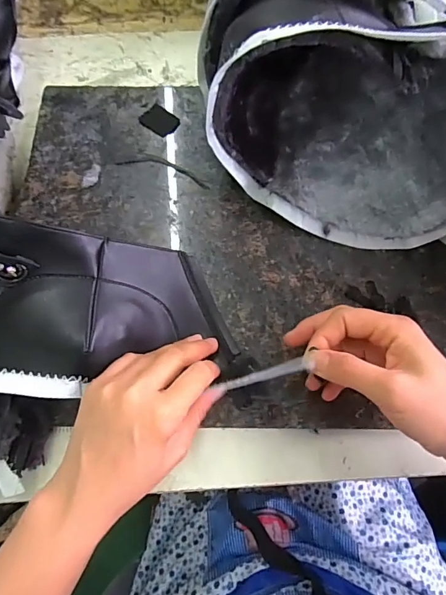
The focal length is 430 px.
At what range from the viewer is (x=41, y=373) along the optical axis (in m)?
0.31

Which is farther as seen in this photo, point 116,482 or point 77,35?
point 77,35

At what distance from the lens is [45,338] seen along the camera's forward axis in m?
0.32

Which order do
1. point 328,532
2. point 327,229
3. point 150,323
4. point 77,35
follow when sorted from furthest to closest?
point 77,35, point 328,532, point 327,229, point 150,323

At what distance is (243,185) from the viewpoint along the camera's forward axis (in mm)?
405

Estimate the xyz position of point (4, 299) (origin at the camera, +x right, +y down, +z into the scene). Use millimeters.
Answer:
(-162, 1, 317)

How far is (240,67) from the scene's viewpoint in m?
0.32

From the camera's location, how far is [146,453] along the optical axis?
0.926 ft

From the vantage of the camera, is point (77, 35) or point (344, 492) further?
point (77, 35)

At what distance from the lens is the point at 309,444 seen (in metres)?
0.37

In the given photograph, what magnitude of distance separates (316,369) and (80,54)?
460mm

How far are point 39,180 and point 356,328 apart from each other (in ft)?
1.09

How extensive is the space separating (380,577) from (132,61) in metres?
0.61

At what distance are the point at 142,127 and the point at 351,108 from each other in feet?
0.69

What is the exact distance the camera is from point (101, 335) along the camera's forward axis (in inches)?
12.78

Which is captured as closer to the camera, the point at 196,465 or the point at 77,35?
the point at 196,465

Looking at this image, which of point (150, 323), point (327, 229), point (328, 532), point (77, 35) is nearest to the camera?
point (150, 323)

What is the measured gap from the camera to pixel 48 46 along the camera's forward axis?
1.666 ft

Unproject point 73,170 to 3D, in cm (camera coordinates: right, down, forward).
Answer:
(-15.1, -12.8, 43.1)

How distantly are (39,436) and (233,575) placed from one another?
0.23 m

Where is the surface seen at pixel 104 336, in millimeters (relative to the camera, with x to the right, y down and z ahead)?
(-90, 30, 327)

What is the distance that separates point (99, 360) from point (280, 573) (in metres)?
0.27

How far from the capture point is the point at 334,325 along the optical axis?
313 millimetres
